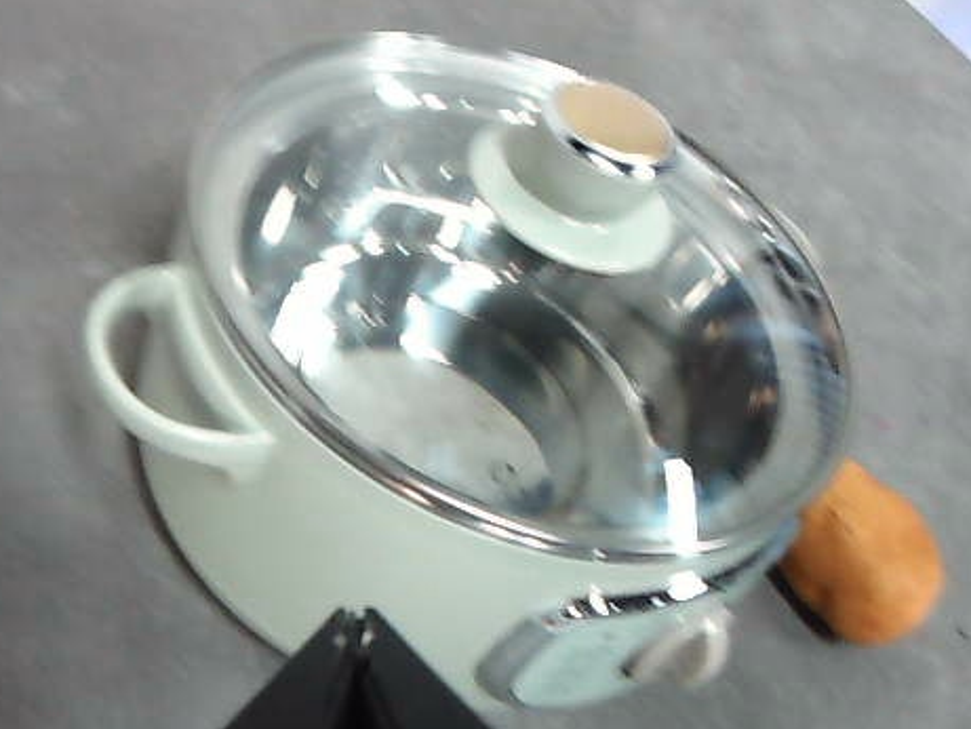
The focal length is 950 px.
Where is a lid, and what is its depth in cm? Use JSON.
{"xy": [472, 378], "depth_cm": 45.3}
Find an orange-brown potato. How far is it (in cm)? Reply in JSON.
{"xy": [860, 563], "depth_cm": 42.3}
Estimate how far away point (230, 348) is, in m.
0.274
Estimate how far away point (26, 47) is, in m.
0.534
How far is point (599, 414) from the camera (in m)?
0.412
